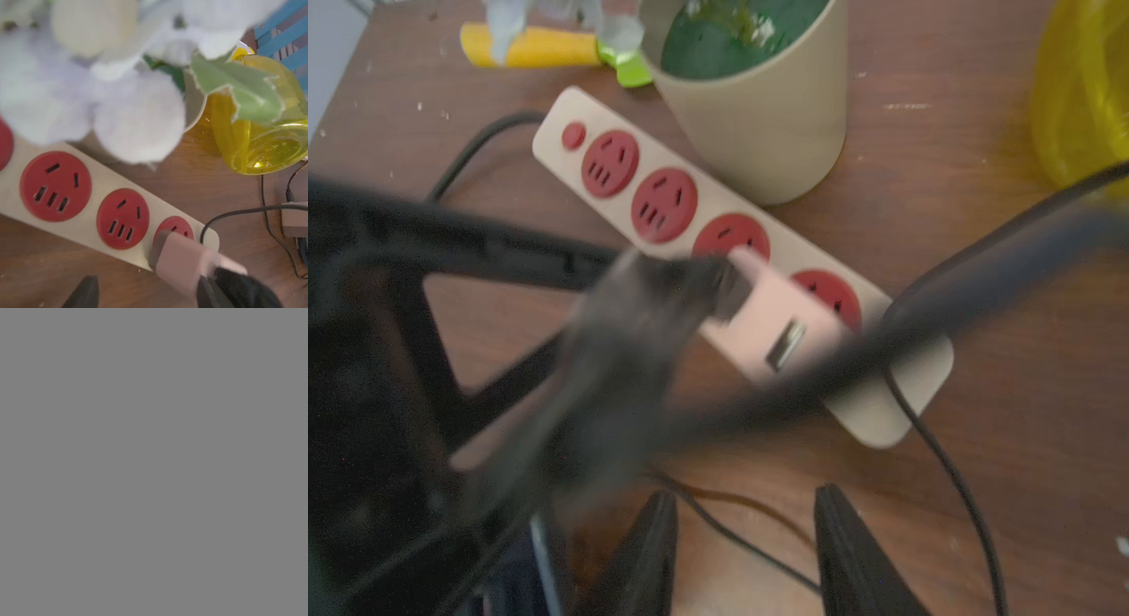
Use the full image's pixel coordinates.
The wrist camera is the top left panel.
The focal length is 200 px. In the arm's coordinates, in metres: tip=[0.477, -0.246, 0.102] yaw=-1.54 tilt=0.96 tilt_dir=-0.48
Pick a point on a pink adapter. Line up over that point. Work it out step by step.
Pink adapter: pixel (182, 261)
Going straight down, the gripper lands at: (90, 260)
Gap right in the image ≈ 0.037 m
Gap up in the image ≈ 0.002 m
Image right, in the arm's axes = (cos(yaw), sin(yaw)) = (cos(-1.54), sin(-1.54)) = (0.031, -1.000)
Image up, in the arm's axes = (-sin(yaw), cos(yaw)) = (1.000, 0.031)
Move = gap right × image right + gap up × image up = 0.037 × (0.031, -1.000) + 0.002 × (1.000, 0.031) = (0.003, -0.037) m
Goal = tip + move = (0.477, -0.246) + (0.003, -0.037) = (0.480, -0.283) m
Distance to move = √(0.003² + (-0.037)²) = 0.037 m
Lined up before the move (within 0.02 m)? 0.037 ≥ 0.02, so no
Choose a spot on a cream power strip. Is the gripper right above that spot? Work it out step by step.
Cream power strip: pixel (9, 187)
Going straight down, the gripper lands at: (90, 260)
Gap right in the image ≈ -0.061 m
Gap up in the image ≈ 0.040 m
Image right, in the arm's axes = (cos(yaw), sin(yaw)) = (cos(-1.54), sin(-1.54)) = (0.031, -1.000)
Image up, in the arm's axes = (-sin(yaw), cos(yaw)) = (1.000, 0.031)
Move = gap right × image right + gap up × image up = -0.061 × (0.031, -1.000) + 0.040 × (1.000, 0.031) = (0.038, 0.062) m
Goal = tip + move = (0.477, -0.246) + (0.038, 0.062) = (0.515, -0.184) m
Distance to move = √(0.038² + 0.062²) = 0.073 m
Lined up (within 0.02 m)? 0.073 ≥ 0.02, so no
